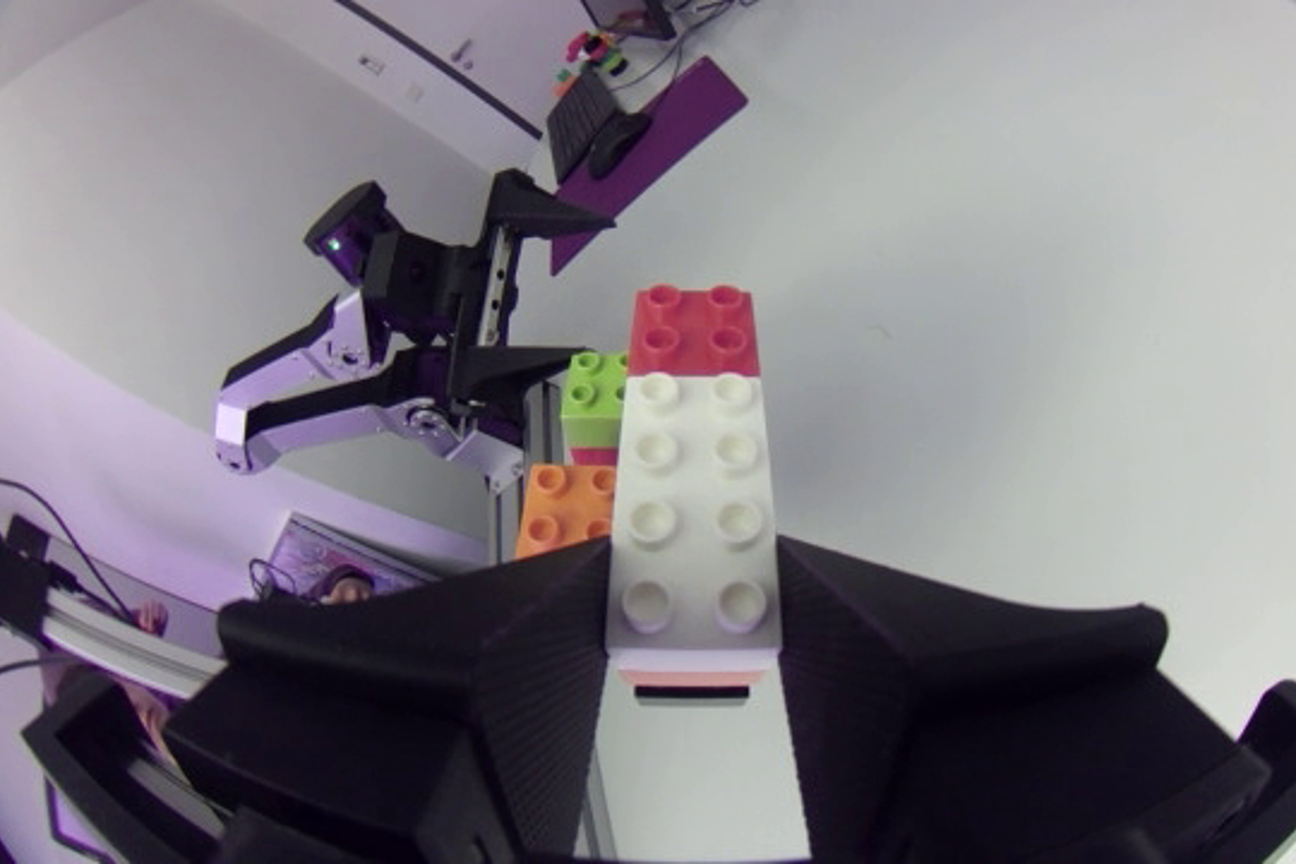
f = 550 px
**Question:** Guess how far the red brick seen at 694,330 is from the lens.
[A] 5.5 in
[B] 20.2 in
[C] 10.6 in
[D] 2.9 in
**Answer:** A

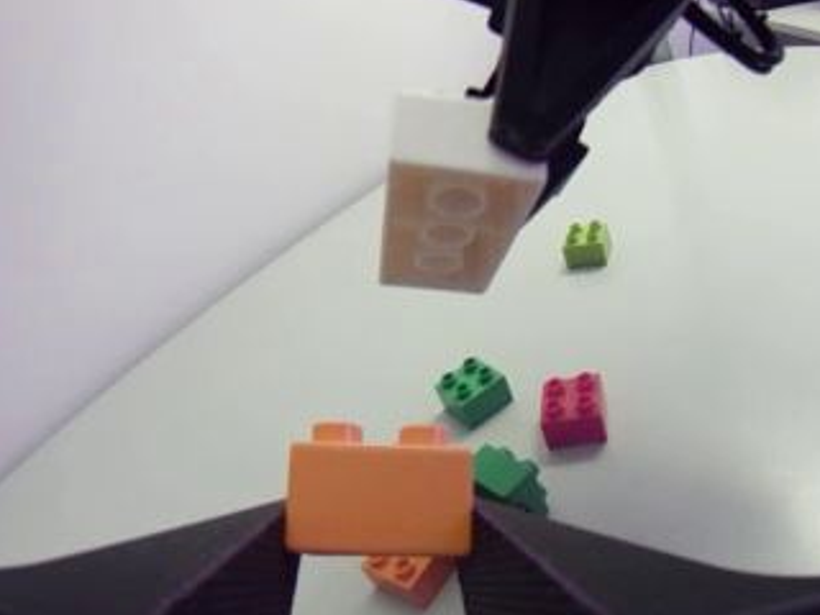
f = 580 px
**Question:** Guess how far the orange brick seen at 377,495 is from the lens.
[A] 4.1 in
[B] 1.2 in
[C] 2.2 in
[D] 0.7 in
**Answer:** A

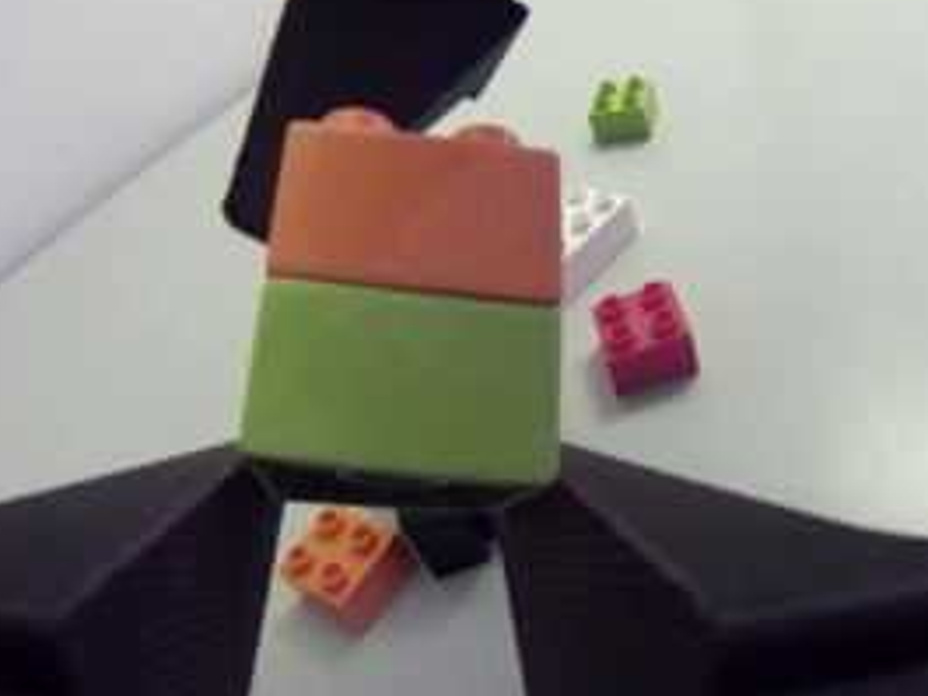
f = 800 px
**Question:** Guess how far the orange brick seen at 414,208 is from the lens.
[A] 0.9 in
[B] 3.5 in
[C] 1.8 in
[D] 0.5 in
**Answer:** B

